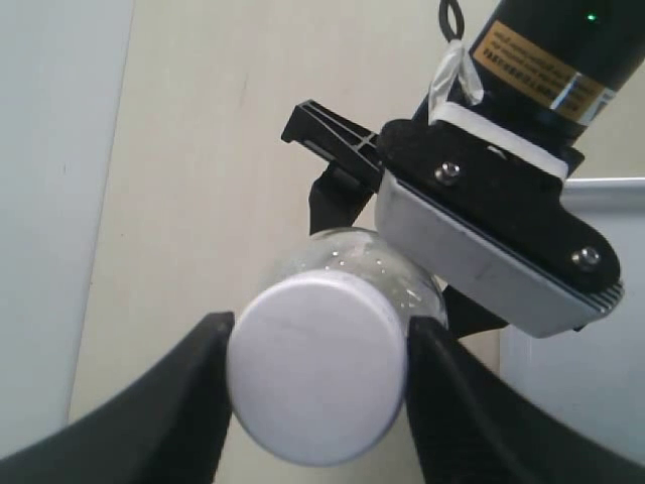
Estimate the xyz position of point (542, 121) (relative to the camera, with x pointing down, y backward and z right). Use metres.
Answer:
(-0.037, -0.187, 0.083)

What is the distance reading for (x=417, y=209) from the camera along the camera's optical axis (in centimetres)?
14.9

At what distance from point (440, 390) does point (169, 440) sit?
0.049 meters

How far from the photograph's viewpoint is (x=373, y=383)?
103mm

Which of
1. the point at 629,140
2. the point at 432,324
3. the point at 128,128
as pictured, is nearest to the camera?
the point at 432,324

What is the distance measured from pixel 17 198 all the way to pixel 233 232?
223 millimetres

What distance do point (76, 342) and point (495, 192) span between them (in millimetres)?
402

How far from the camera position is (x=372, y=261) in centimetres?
15.2

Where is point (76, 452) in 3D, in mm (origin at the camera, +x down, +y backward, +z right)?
(30, -64, -31)

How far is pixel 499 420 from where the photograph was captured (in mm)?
75

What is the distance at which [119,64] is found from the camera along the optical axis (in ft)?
1.587

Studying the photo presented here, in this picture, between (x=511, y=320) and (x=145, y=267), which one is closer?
(x=511, y=320)

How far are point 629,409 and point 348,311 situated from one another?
24.4 cm

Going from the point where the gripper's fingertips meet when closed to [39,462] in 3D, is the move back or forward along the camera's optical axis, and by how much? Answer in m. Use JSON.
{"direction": "back", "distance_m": 0.059}

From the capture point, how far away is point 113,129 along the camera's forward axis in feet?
1.543

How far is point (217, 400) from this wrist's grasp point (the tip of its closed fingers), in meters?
0.029

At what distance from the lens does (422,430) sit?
0.343 feet

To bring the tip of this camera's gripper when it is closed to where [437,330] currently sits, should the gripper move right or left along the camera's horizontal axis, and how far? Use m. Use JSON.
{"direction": "right", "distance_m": 0.024}

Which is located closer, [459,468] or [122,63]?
[459,468]

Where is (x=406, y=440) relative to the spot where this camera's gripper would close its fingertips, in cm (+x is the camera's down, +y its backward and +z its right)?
(10.5, -19.1, 5.2)

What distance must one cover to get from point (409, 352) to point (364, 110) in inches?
11.26

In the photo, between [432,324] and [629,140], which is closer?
[432,324]

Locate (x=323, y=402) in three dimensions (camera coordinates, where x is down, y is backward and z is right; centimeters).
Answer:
(3.8, -10.4, 0.1)

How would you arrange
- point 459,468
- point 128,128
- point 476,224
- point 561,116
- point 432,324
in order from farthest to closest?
1. point 128,128
2. point 561,116
3. point 476,224
4. point 432,324
5. point 459,468

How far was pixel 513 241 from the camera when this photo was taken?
5.59 inches

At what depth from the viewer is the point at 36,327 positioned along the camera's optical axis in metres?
0.434

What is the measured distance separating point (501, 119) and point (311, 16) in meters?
0.274
